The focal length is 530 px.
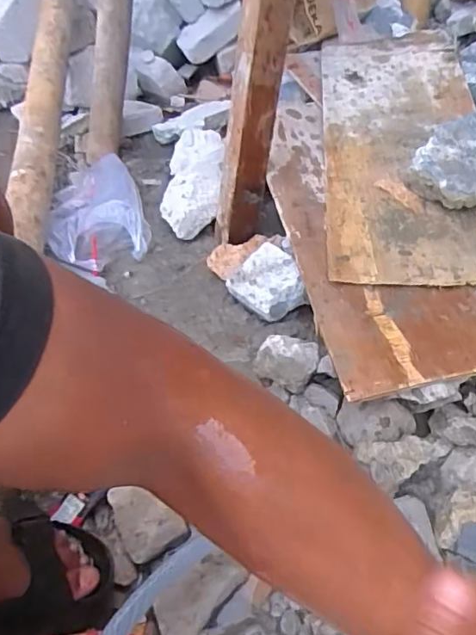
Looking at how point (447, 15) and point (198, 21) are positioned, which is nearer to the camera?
point (198, 21)

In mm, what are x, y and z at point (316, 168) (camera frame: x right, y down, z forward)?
(145, -267, 921)

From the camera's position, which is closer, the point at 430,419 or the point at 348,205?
the point at 430,419

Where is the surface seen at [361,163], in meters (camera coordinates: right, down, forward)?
(0.222, -0.274, 0.905)

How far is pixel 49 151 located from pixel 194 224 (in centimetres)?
29.2

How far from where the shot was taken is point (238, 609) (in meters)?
0.576

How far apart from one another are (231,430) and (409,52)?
3.928 feet

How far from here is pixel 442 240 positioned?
0.762 meters

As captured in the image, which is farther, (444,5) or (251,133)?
(444,5)

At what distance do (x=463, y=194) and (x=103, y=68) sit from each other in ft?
2.466

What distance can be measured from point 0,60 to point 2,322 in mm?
1415

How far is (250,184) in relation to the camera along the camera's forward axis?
2.969ft

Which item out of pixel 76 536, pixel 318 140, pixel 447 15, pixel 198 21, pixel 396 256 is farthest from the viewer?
pixel 447 15

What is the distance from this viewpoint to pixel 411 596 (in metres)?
0.252

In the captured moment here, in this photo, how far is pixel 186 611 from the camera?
55.1 cm

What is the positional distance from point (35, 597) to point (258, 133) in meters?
0.663

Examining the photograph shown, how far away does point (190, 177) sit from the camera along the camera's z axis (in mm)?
1020

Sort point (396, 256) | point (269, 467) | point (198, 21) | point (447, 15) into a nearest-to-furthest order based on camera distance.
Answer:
point (269, 467)
point (396, 256)
point (198, 21)
point (447, 15)

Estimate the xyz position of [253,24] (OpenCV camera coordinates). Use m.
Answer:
(0.029, -0.441, 0.787)

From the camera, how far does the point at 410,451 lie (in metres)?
0.610

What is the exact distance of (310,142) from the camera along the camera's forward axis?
3.203 feet

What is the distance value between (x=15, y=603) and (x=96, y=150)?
3.055 ft

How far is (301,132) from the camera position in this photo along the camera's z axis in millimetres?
1001
